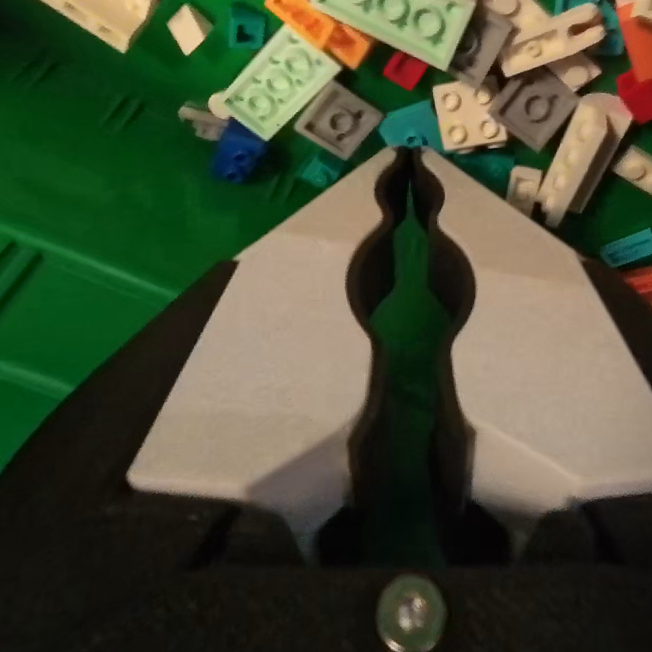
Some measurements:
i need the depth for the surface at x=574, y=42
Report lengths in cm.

10.6

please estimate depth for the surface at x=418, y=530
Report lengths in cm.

14.8

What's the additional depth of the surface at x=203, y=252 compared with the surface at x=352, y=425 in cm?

8.2

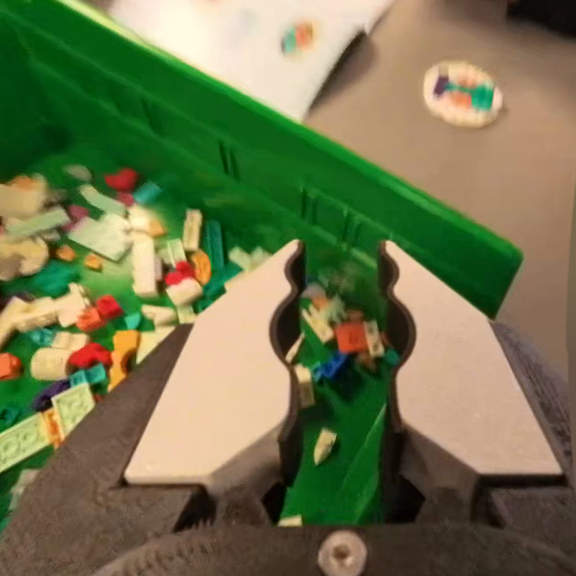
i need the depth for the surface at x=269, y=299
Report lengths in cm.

10.5

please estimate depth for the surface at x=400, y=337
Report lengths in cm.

10.3

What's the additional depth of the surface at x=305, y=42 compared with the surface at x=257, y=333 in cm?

21.1

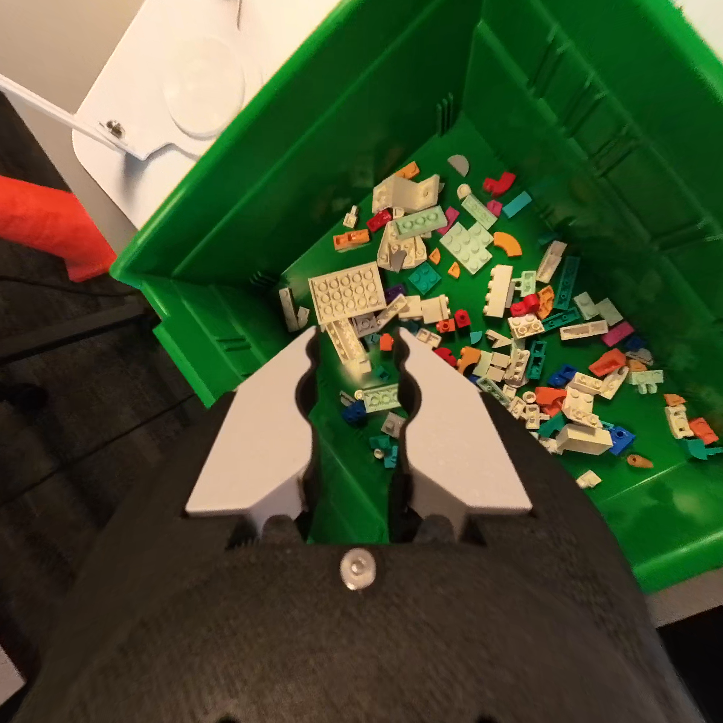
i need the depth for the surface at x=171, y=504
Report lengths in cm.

6.3

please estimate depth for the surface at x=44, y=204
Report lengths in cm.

94.0

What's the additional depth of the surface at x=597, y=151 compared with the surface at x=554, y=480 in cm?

6.5

